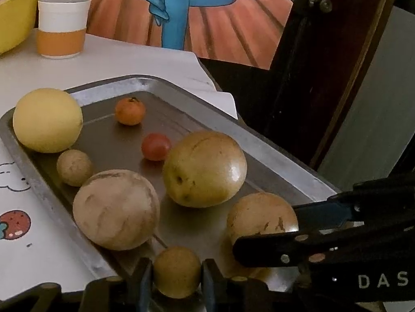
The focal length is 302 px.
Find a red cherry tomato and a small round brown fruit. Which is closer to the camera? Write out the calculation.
Red cherry tomato: at (156, 146), depth ≈ 24.5 cm
Small round brown fruit: at (177, 271), depth ≈ 14.1 cm
Depths: 14.1 < 24.5
Closer to the camera: small round brown fruit
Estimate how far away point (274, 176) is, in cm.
26.3
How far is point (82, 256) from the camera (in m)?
0.167
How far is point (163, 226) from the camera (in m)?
0.203
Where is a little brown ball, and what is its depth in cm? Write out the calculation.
Pixel: (74, 166)
Edge pixels: (60, 180), (86, 154)
Apparent size = √((86 - 60)² + (180 - 154)²) = 37 px
True size ≈ 2.7 cm
Depth = focal length × true size / apparent size = 302 × 2.7 / 37 = 22.0 cm
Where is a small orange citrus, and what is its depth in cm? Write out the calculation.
Pixel: (129, 110)
Edge pixels: (114, 111), (145, 111)
Apparent size = 145 - 114 = 31 px
True size ≈ 2.9 cm
Depth = focal length × true size / apparent size = 302 × 2.9 / 31 = 28.3 cm
